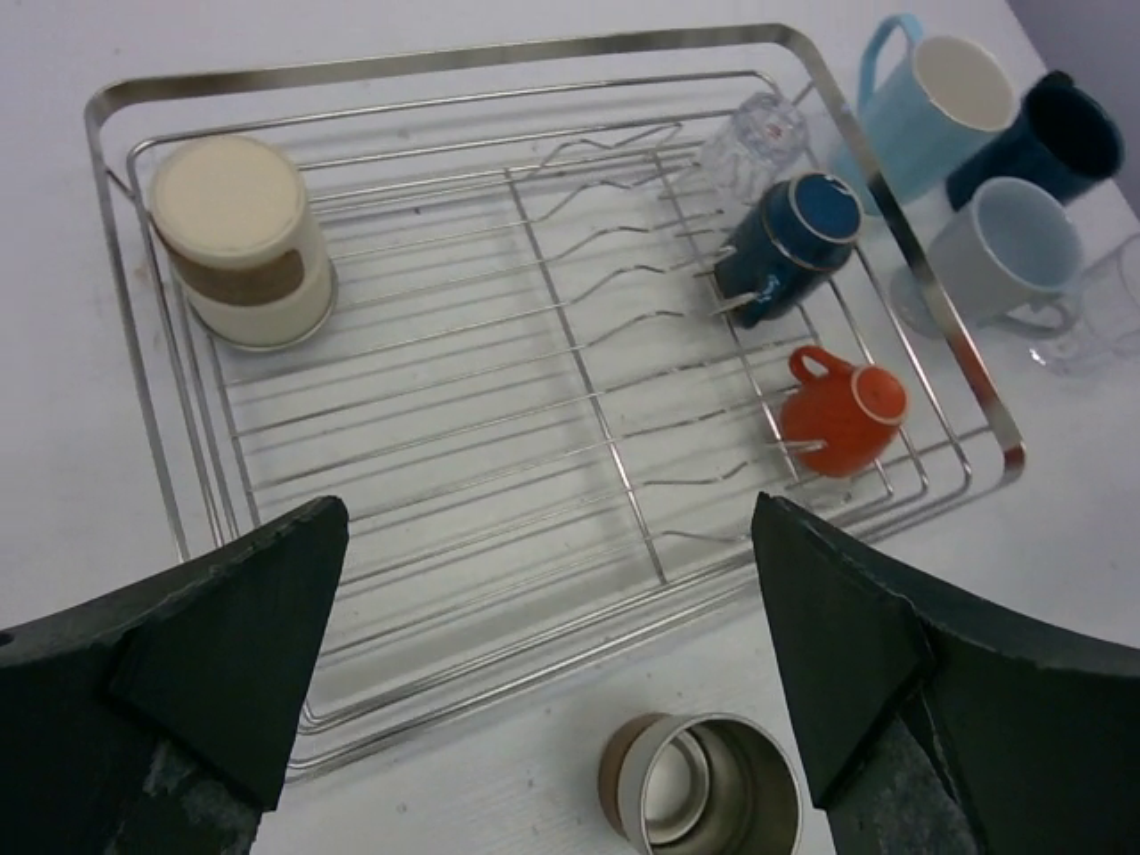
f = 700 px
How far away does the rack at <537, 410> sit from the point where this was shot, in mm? I'd estimate 420 mm.
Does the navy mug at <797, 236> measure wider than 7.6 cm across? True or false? false
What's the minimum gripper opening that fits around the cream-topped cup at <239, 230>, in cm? About 7 cm across.
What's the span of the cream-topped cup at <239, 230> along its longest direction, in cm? 10 cm end to end.
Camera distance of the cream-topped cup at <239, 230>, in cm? About 29 cm.
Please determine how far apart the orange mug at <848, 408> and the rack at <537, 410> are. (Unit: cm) Estimated: 18 cm.
